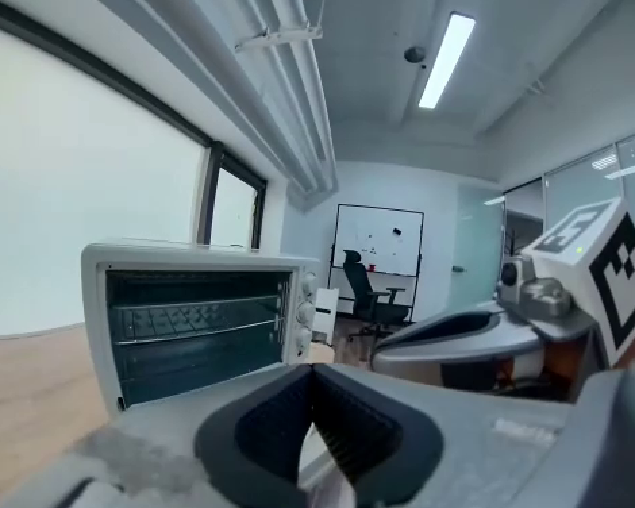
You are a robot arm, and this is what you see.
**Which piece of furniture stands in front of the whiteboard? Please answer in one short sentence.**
A black office chair stands in front of the whiteboard.

**In the actual world, the surface at (296,222) is how far from the surface at (235,369)? Measure in meters. Round it.**
~2.5 metres

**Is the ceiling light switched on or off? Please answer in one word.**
On

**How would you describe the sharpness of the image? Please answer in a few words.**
Somewhat soft and slightly blurry

**The oven at (197,314) closer than 0.2 metres to the lens? Answer yes or no.**
no

